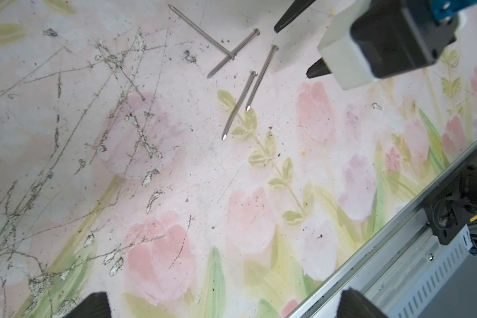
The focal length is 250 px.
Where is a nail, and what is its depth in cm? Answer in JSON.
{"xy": [274, 48], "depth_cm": 26.7}
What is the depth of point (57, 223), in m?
0.19
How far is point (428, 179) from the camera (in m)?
0.36
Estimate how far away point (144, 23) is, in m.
0.22
